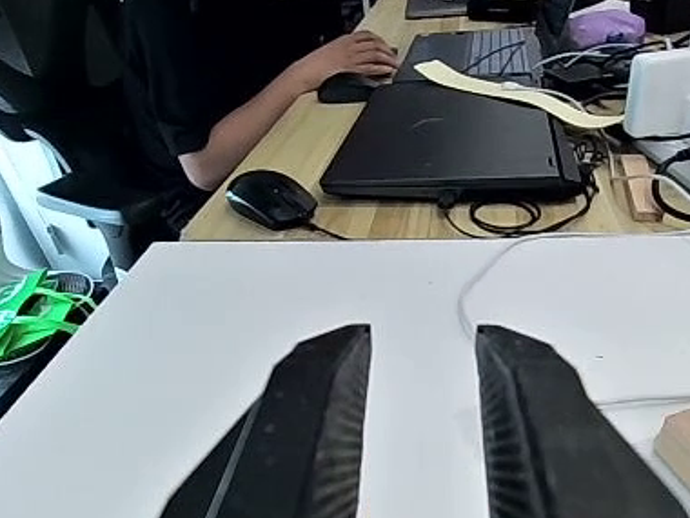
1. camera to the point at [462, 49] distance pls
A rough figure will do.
Roughly 986 mm.
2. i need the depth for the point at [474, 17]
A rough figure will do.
1238 mm, roughly.
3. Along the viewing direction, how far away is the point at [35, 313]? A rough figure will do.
I'd estimate 1435 mm.
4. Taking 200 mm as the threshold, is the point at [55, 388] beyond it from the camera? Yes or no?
yes
